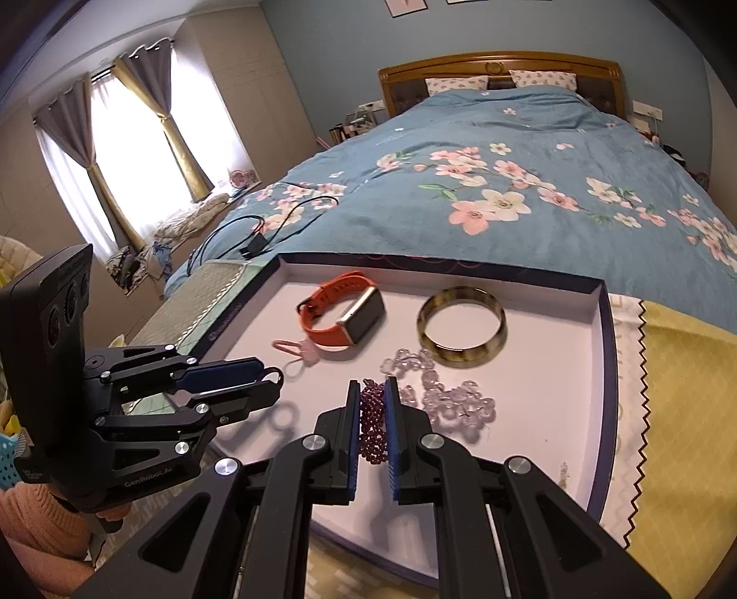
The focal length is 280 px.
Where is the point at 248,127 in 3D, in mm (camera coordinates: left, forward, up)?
(1040, 1849, 1635)

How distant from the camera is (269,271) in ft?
0.920

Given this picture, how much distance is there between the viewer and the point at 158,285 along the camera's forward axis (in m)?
1.623

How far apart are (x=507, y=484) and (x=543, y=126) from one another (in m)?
1.365

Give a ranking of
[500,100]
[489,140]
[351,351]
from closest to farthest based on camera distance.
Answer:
1. [351,351]
2. [489,140]
3. [500,100]

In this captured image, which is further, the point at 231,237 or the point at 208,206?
the point at 208,206

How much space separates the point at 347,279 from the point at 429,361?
0.103m

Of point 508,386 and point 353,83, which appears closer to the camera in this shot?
point 508,386

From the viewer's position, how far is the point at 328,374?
0.643ft

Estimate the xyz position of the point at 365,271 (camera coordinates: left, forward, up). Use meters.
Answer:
(0.004, 0.243, 0.041)

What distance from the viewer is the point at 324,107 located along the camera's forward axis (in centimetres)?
213.3

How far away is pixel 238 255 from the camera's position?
2.193ft

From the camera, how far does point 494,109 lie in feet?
3.515

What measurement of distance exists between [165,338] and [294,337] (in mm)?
228

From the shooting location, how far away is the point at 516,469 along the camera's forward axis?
0.209 feet

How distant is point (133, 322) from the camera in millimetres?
1495

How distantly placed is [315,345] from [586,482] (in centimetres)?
20.3

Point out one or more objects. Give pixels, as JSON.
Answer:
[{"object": "clear bead bracelet", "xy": [442, 392]}, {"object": "purple bead bracelet", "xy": [372, 422]}]
